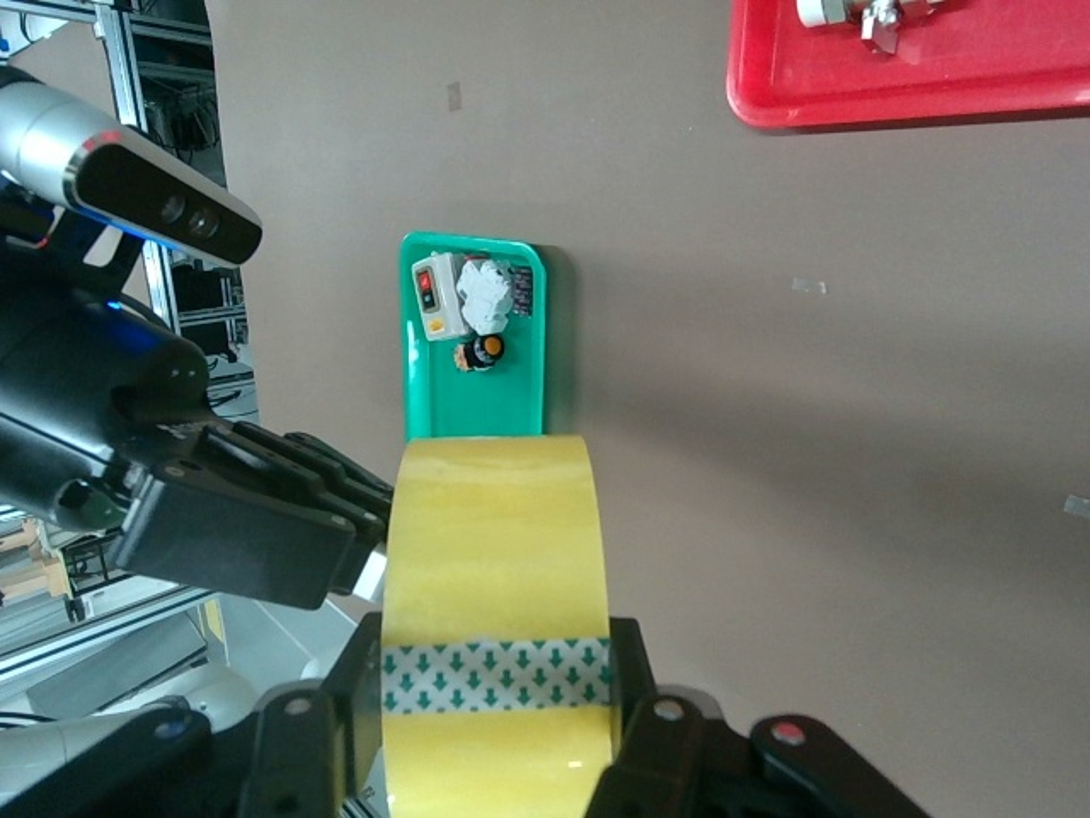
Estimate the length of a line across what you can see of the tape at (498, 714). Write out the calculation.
Actual size ≈ 4.8 cm
Opposite edges: (384, 627), (607, 627)
Apparent size = 607 - 384 = 223 px
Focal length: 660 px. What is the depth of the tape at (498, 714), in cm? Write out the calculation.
Depth = focal length * actual size / apparent size = 660 * 4.8 / 223 = 14.2 cm
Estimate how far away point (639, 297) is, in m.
0.65
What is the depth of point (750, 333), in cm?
57.7
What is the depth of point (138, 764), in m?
0.10
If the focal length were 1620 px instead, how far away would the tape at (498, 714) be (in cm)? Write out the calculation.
Depth = focal length * actual size / apparent size = 1620 * 4.8 / 223 = 34.9 cm
